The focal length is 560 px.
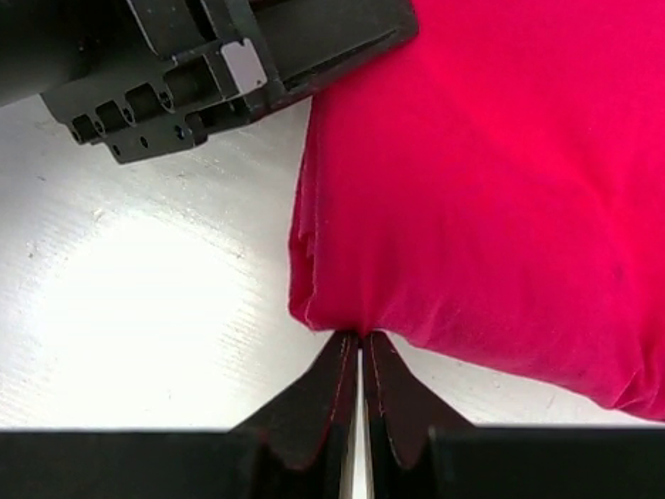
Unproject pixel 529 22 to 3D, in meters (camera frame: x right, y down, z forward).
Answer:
(0.064, -0.074, 0.181)

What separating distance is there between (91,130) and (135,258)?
5.9 cm

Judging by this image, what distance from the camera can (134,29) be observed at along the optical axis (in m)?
0.105

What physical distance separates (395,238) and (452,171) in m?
0.028

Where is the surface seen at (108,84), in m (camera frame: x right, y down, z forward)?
(-0.048, -0.035, 0.122)

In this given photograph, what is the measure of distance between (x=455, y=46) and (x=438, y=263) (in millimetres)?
69

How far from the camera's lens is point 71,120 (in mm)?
147

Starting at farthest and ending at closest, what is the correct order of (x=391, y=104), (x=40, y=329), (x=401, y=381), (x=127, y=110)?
(x=40, y=329), (x=391, y=104), (x=127, y=110), (x=401, y=381)

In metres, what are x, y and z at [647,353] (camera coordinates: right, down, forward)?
(0.111, 0.037, 0.190)

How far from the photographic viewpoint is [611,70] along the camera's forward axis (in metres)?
0.186

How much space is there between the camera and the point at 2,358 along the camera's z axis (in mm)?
199

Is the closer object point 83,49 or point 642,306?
point 83,49

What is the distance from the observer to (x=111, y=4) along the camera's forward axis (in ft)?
0.341

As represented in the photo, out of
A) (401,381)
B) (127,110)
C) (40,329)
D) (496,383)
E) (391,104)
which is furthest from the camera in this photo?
(496,383)

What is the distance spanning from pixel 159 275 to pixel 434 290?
0.313 ft

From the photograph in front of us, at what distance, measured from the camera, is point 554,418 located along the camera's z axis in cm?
22.5

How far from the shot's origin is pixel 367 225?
171 millimetres

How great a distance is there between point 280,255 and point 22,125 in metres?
0.094

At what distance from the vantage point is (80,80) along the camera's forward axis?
129 millimetres

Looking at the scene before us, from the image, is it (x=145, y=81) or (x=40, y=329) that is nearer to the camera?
(x=145, y=81)

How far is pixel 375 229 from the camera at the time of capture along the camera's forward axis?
0.172 meters

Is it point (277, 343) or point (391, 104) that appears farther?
point (277, 343)

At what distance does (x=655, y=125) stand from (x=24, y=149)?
0.702 feet
